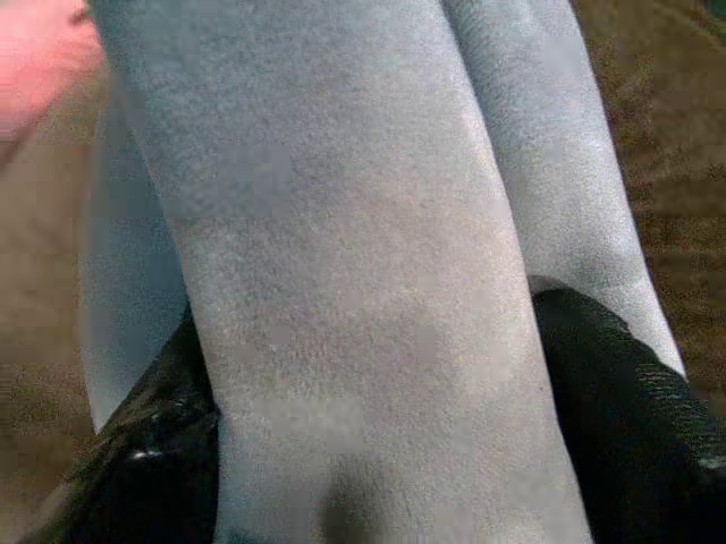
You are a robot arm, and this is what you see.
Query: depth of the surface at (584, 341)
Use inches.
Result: 2.8
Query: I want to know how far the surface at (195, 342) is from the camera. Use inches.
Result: 2.7
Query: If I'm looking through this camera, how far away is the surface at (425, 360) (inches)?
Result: 2.4
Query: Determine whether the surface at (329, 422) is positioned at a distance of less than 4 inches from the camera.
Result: Yep.
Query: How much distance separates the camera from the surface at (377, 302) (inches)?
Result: 2.4
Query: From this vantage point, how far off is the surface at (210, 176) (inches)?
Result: 2.2
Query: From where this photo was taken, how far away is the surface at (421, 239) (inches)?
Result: 2.4
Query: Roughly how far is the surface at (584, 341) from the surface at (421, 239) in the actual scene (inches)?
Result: 1.3
